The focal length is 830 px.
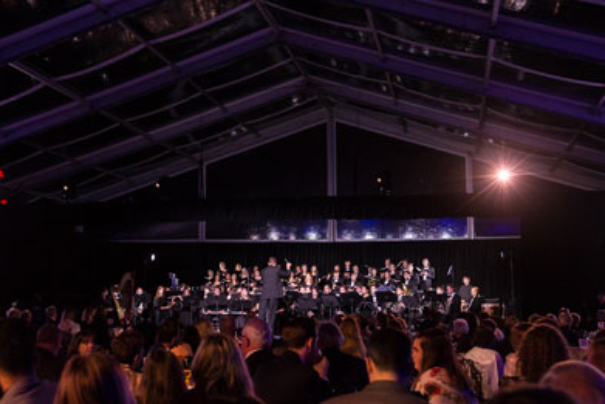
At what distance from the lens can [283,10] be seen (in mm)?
12750

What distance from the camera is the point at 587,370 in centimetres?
239

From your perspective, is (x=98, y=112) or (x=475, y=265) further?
(x=475, y=265)

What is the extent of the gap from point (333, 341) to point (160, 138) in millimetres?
12409

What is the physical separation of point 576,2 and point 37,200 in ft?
46.7

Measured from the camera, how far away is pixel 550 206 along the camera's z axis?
17.7 m

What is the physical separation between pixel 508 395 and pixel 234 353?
2505 mm

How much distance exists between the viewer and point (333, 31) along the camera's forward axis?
13283mm

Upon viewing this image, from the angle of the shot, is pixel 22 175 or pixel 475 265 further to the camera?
pixel 475 265

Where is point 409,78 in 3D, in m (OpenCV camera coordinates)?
(1.90, -2.21, 14.88)

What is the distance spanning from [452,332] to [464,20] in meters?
3.75

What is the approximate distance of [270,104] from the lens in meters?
19.6

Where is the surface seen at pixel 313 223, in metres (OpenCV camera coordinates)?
(0.29, 0.59, 22.63)

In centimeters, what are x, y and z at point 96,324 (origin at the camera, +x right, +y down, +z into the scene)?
(-298, 177, 1187)

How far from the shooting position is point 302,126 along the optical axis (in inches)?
874

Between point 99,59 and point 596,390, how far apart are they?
1114cm

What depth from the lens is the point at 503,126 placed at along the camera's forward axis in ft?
54.4

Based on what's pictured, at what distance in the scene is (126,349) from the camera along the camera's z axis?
5.44 metres

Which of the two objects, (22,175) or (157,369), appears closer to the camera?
(157,369)

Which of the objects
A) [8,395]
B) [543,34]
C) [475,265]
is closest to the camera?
[8,395]

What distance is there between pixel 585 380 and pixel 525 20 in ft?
26.2

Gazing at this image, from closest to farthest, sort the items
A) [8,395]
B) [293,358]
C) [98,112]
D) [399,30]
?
1. [8,395]
2. [293,358]
3. [399,30]
4. [98,112]

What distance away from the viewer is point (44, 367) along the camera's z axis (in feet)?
18.6
